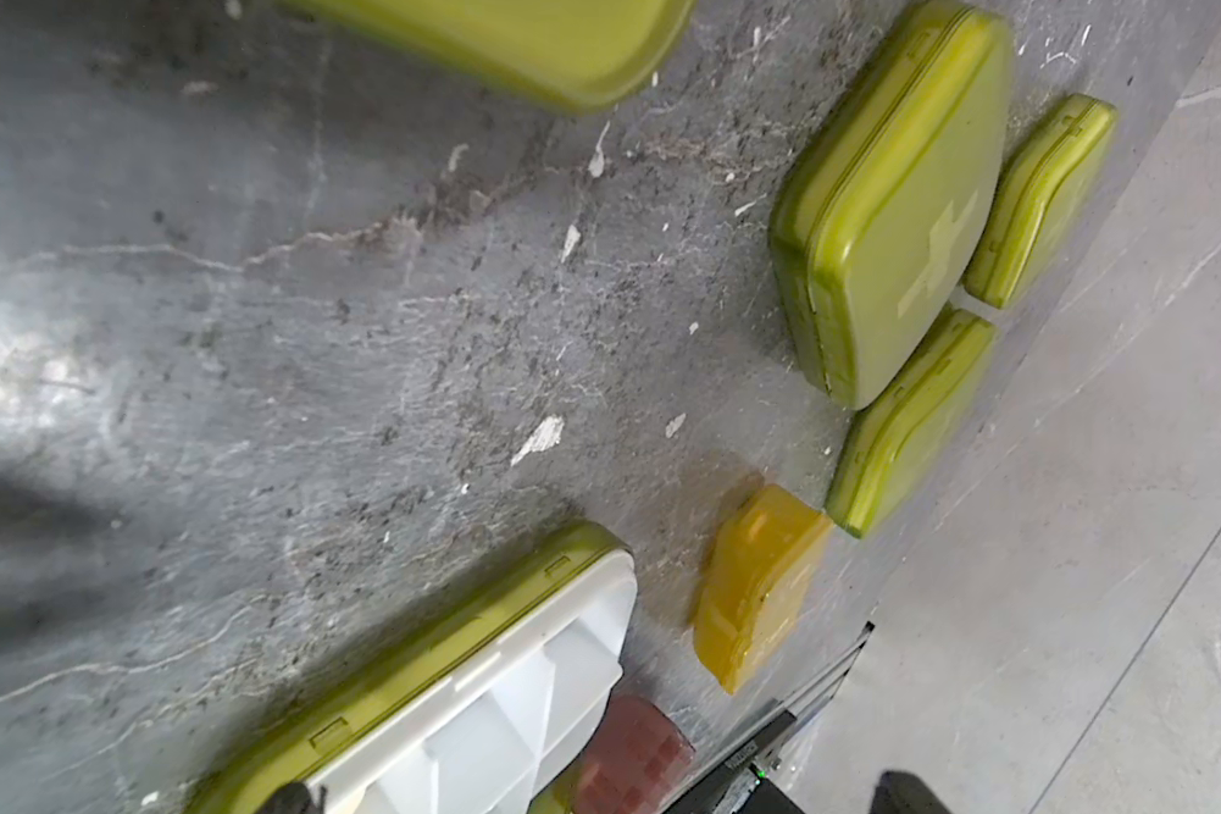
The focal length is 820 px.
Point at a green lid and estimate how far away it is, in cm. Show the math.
Location: (904, 430)
Edges: (841, 524), (976, 317)
Size in pixels = √((976 − 841)² + (524 − 317)²) = 247 px
Physical size ≈ 10.1 cm
Depth = focal length × physical size / size in pixels = 820 × 10.1 / 247 = 33.5 cm
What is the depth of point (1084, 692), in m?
0.672
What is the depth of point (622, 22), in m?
0.083
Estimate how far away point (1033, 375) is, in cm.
70.4
